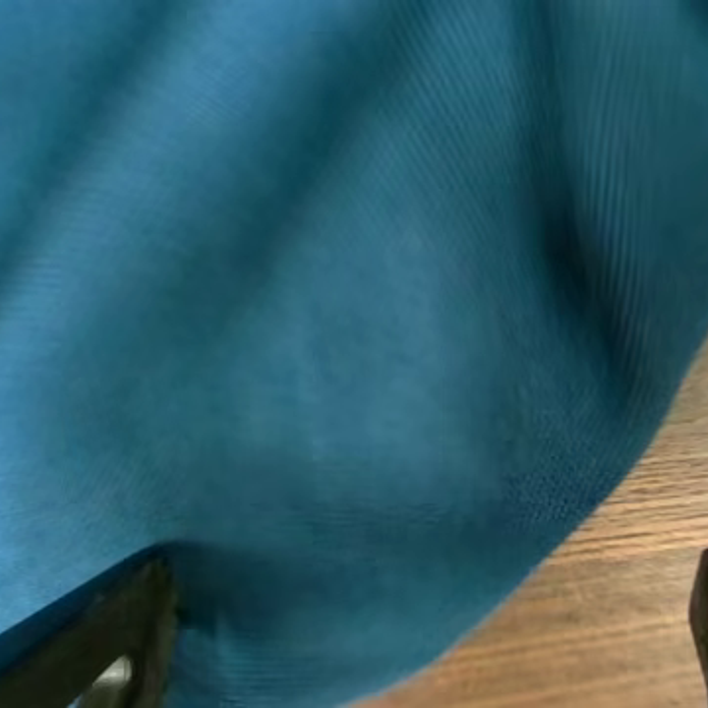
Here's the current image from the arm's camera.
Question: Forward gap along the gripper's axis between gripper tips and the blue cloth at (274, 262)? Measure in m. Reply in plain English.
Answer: 0.02 m.

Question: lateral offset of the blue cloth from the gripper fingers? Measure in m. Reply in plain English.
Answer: 0.02 m left.

